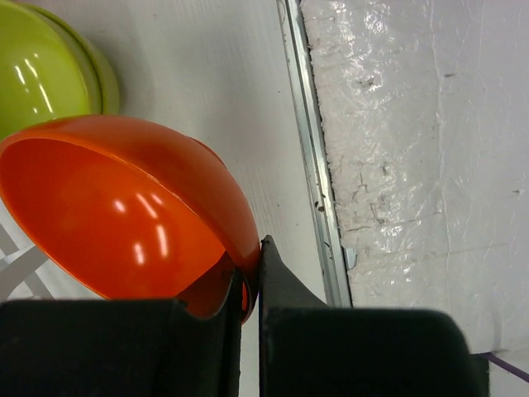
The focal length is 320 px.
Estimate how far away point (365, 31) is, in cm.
23.3
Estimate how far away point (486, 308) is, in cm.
30.1
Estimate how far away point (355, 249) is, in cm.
29.3
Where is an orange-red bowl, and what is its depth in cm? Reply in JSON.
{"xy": [125, 215], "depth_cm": 17.0}
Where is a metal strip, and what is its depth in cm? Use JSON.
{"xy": [310, 158], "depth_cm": 27.4}
